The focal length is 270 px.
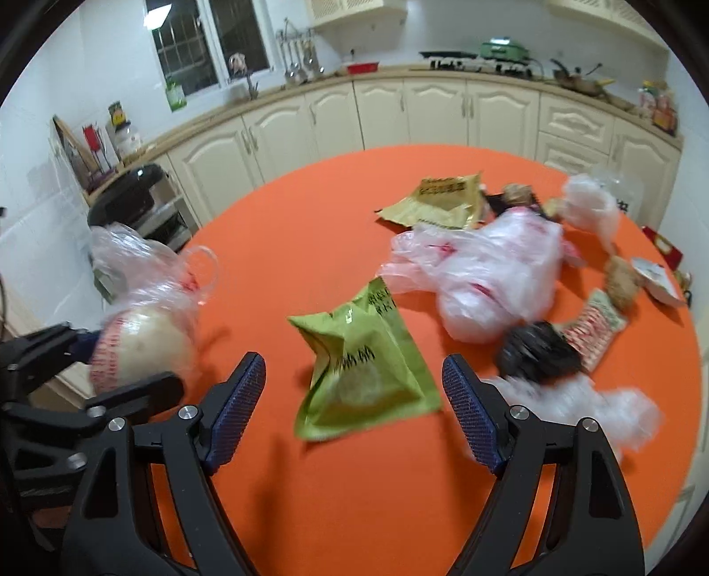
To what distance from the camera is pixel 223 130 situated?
1.072 meters

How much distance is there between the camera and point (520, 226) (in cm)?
14.6

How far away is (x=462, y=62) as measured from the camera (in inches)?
43.25

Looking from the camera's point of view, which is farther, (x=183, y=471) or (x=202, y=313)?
(x=202, y=313)

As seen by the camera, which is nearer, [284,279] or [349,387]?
[349,387]

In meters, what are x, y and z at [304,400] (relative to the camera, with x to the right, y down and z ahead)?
(-0.024, 0.059, 0.131)

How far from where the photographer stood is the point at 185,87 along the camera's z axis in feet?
3.945

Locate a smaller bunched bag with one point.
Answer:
(589, 208)

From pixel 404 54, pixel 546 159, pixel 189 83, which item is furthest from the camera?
pixel 404 54

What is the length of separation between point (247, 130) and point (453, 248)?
140.1 centimetres

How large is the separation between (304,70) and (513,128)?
163.7cm

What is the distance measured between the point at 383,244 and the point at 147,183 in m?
0.648

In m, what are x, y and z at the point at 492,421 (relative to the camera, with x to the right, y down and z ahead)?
(0.042, 0.041, 0.067)

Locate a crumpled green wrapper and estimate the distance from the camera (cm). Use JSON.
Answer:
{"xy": [367, 363], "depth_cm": 12.2}

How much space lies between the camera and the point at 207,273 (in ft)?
0.754

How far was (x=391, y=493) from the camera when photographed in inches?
3.79

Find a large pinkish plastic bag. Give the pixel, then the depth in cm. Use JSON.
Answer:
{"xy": [496, 275], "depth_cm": 13.2}

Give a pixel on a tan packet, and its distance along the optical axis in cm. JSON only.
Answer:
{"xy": [443, 199], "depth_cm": 22.2}

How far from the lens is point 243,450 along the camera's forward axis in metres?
0.119

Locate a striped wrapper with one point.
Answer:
(595, 330)

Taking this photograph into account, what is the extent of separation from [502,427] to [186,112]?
200.9 centimetres

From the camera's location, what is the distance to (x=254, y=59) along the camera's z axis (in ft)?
4.623
